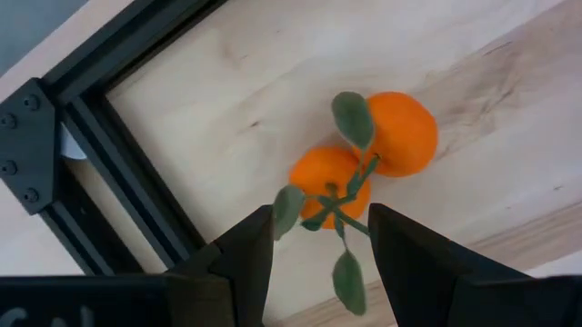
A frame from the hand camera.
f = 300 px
depth at the spot at column 325, row 51: 16.3 centimetres.
sensor-to-spot at column 321, row 112 distance: 17.1 centimetres.
distance camera to the spot at column 324, row 255: 19.0 centimetres.
